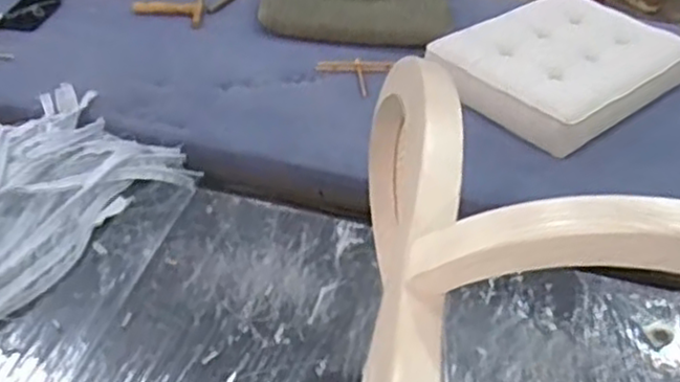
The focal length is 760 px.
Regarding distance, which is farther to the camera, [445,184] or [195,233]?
[195,233]

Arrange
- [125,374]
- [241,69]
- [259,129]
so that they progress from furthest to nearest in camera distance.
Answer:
[241,69] > [259,129] > [125,374]

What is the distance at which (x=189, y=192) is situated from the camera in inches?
50.65

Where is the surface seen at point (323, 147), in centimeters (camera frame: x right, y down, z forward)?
(-3.2, -8.5, 144.7)

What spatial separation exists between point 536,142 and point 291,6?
67.6cm

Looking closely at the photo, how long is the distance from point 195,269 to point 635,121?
1007 mm

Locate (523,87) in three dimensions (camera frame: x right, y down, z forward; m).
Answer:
(0.373, -0.211, 1.528)

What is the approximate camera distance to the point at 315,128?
150.3cm

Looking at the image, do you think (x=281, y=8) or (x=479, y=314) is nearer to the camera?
(x=479, y=314)

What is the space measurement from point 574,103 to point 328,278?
2.174 ft

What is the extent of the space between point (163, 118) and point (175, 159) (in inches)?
4.80

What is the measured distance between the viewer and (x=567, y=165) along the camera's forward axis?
149.1 cm

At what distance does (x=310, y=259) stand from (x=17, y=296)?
0.423m

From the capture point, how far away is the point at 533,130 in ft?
4.952

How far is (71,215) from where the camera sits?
1.186m

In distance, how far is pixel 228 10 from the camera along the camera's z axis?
1.866 meters

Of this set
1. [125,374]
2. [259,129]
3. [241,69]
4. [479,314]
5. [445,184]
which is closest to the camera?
[445,184]

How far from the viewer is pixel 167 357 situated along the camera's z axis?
1.012 metres

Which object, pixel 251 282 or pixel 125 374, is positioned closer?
pixel 125 374

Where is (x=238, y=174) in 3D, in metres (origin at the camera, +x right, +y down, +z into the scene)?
(-0.201, -0.033, 1.499)

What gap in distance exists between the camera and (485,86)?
1.546 meters

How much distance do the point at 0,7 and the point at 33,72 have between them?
303 millimetres

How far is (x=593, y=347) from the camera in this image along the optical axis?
1089 millimetres
